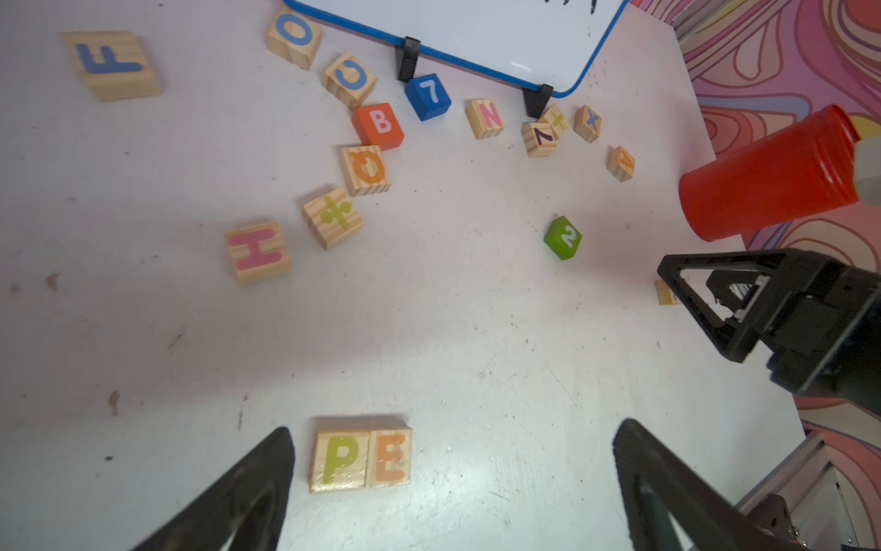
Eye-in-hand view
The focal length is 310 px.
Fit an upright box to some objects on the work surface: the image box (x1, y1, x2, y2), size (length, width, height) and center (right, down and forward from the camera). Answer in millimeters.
wooden letter block: [62, 31, 162, 101]; [33, 32, 15]; [-184, -110, 174] mm
wooden letter block: [352, 103, 405, 150]; [32, 31, 15]; [-50, -105, 240] mm
blue number block: [405, 74, 451, 121]; [32, 29, 15]; [-12, -144, 269] mm

